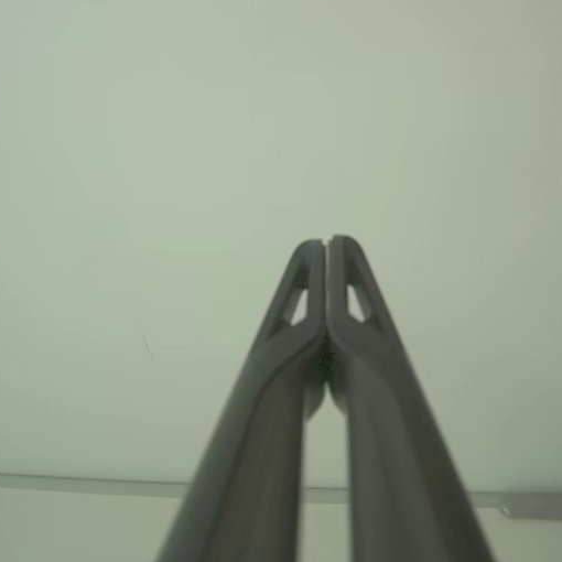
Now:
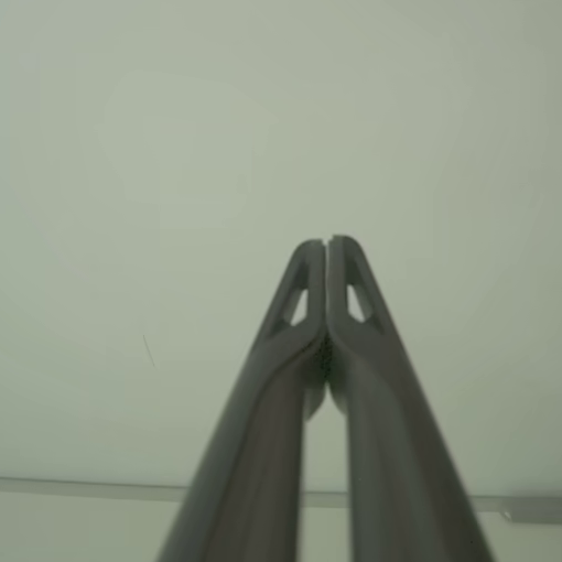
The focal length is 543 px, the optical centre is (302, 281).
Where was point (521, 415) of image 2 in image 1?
[520, 412]
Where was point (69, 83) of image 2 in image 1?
[66, 78]
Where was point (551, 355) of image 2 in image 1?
[549, 351]
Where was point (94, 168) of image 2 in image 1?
[90, 163]
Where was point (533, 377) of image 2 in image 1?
[532, 373]
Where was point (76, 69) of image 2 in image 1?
[72, 64]
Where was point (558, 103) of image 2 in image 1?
[556, 97]
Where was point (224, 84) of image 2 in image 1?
[221, 79]
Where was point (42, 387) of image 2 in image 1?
[40, 383]
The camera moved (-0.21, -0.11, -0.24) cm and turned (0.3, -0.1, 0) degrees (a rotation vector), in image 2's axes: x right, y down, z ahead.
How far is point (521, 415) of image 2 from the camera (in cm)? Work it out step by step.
Match in image 1: (520, 412)
Lens distortion: small
Corrected for the turn = (520, 412) rotated by (-0.3, 0.1, 0) degrees = (521, 415)
Shift in x = 521 - 521 = 0 px, too small to triangulate
Estimated depth ≈ 96.0 cm
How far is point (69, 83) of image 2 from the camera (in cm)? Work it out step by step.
Match in image 1: (66, 78)
Lens distortion: small
Corrected for the turn = (66, 78) rotated by (-0.3, 0.1, 0) degrees = (68, 81)
Shift in y = 81 - 83 = -2 px, too small to triangulate
Estimated depth ≈ 68.0 cm
